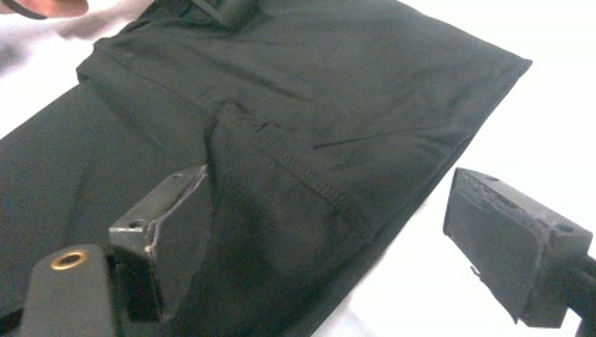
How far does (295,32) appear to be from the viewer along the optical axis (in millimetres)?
190

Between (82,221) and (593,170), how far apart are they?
23.1 cm

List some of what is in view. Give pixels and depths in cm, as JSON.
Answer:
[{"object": "black cloth", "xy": [281, 72], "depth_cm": 17.6}]

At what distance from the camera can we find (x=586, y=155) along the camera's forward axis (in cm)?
13.2

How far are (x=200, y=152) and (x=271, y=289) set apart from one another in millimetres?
79

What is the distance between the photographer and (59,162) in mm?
169

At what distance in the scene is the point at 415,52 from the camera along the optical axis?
0.168 metres

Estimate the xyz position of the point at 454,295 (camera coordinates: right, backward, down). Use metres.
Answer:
(0.059, -0.113, 0.048)

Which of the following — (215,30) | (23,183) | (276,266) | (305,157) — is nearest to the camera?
(276,266)

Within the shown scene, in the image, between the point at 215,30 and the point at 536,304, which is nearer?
the point at 536,304

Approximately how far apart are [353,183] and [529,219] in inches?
2.58

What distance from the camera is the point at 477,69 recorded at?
15.9cm

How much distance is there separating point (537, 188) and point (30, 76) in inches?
12.05

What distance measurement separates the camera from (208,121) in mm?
162

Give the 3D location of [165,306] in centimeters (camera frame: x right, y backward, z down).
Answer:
(-2.8, -6.5, 3.0)

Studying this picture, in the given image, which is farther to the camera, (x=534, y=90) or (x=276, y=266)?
(x=534, y=90)

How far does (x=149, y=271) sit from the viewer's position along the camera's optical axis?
0.202 feet

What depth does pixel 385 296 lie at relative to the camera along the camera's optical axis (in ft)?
0.382
